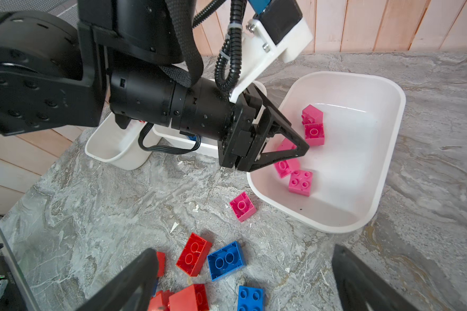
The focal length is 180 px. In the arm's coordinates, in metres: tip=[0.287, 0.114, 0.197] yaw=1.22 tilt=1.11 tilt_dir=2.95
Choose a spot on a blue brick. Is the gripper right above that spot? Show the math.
Blue brick: at (227, 261)
Spot straight below the gripper: (281, 275)
Offset right in the image ~ -0.070 m
Offset up in the image ~ 0.018 m
Image right, in the arm's axes = (cos(yaw), sin(yaw)) = (cos(1.22), sin(1.22)) = (0.344, 0.939)
Image up, in the arm's axes = (-sin(yaw), cos(yaw)) = (-0.939, 0.344)
Move = offset right * image right + offset up * image up = -0.070 * (0.344, 0.939) + 0.018 * (-0.939, 0.344) = (-0.041, -0.060) m
New position = tip + move = (0.287, 0.114) + (-0.041, -0.060) = (0.246, 0.054) m
Distance to move = sqrt((-0.041)**2 + (-0.060)**2) = 0.073 m
Lined up (within 0.02 m)? 0.073 >= 0.02, so no
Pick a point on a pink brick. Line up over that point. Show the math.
Pink brick: at (241, 204)
Spot straight below the gripper: (281, 275)
Offset right in the image ~ -0.050 m
Offset up in the image ~ 0.093 m
Image right, in the arm's axes = (cos(yaw), sin(yaw)) = (cos(1.22), sin(1.22)) = (0.344, 0.939)
Image up, in the arm's axes = (-sin(yaw), cos(yaw)) = (-0.939, 0.344)
Move = offset right * image right + offset up * image up = -0.050 * (0.344, 0.939) + 0.093 * (-0.939, 0.344) = (-0.105, -0.015) m
New position = tip + move = (0.287, 0.114) + (-0.105, -0.015) = (0.182, 0.099) m
Distance to move = sqrt((-0.105)**2 + (-0.015)**2) = 0.106 m
Already lined up (within 0.02 m)? 0.106 >= 0.02, so no
